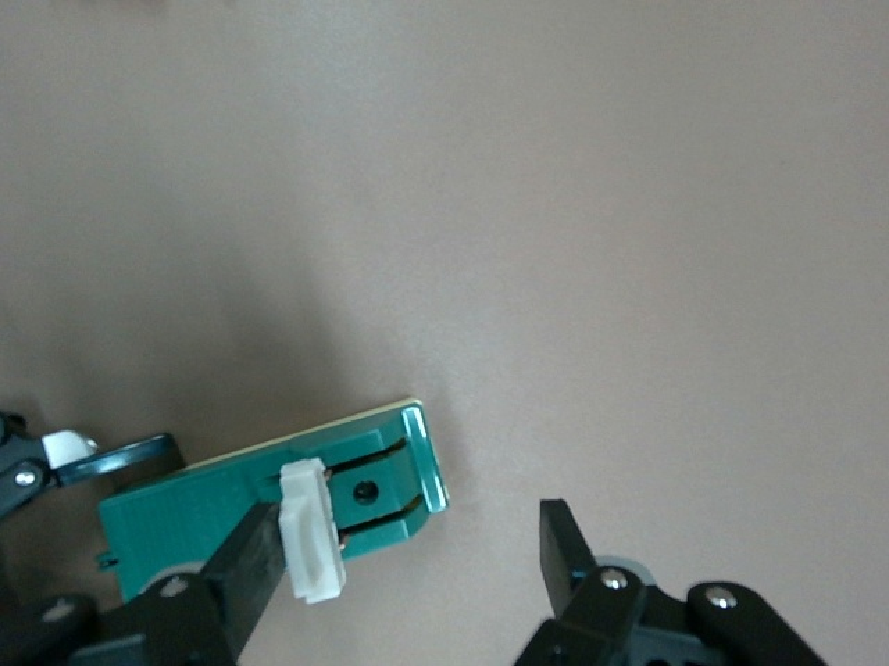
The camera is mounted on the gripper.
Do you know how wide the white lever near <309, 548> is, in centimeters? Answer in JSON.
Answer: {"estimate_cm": 1.4}
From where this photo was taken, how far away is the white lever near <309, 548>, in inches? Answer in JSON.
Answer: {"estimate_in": 5.7}
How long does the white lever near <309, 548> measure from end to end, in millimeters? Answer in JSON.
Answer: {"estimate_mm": 38}
